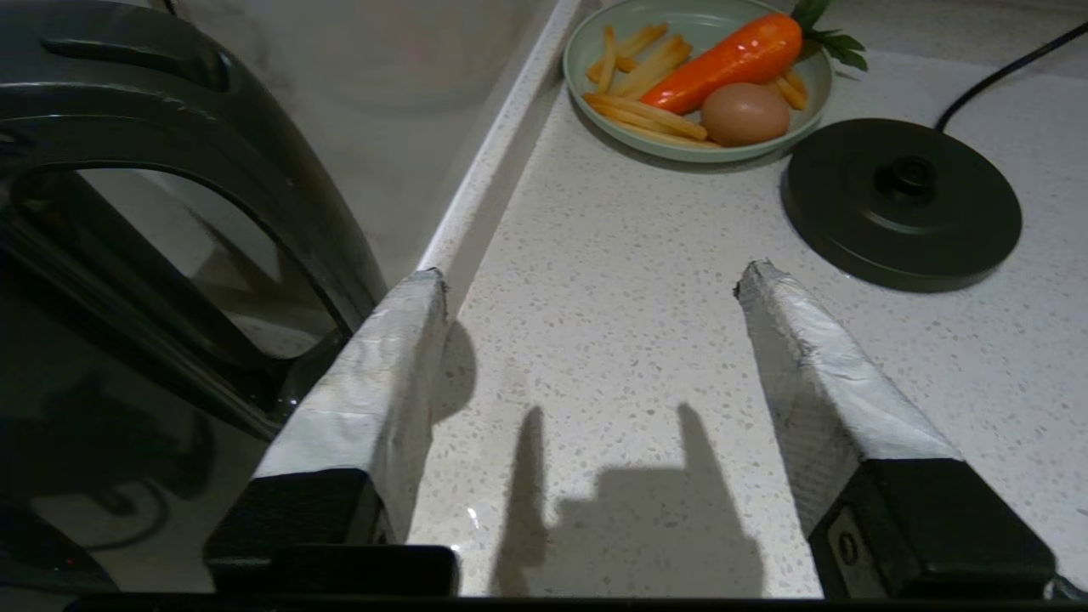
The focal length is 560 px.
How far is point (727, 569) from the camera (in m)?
0.256
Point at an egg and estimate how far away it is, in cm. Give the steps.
Pixel: (745, 111)
Edges: (702, 118), (789, 109)
Size in the image = sqrt((789 - 702)^2 + (118 - 109)^2) = 87 px
Actual size: about 5.7 cm
Distance = focal length * actual size / size in the image = 560 * 5.7 / 87 = 36.7 cm
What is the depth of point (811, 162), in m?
0.368
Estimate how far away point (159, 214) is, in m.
0.151
